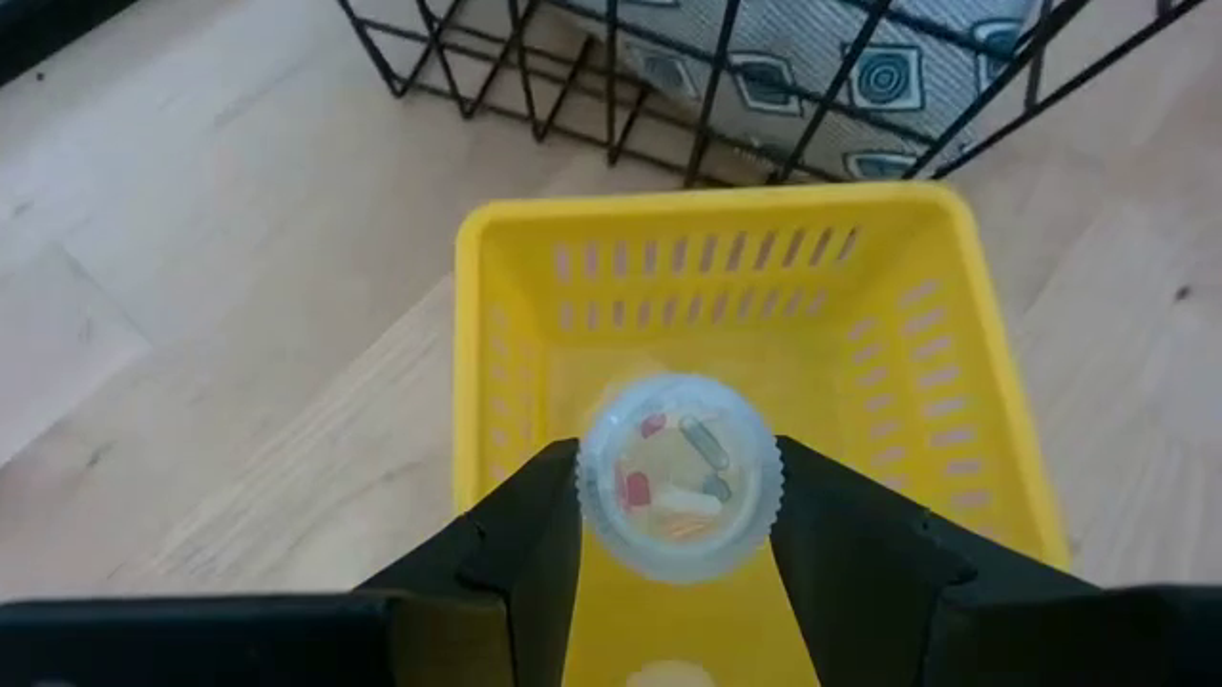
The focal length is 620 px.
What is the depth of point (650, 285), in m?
0.153
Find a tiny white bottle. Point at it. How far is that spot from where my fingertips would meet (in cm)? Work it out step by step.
Where the fingertips would meet: pixel (673, 458), depth ≈ 11.0 cm
Tiny white bottle: pixel (680, 468), depth ≈ 9.7 cm
Ahead = object depth - fingertip depth = 9.7 - 11.0 = -1.3 cm
Right of the fingertips ≈ 0.0 cm
Down from the fingertips ≈ -0.1 cm
Total distance = √(ahead² + right² + down²) = √((-1.3)² + 0.0² + (-0.1)²) = 1.3 cm
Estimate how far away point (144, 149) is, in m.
0.192
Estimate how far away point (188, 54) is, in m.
0.204
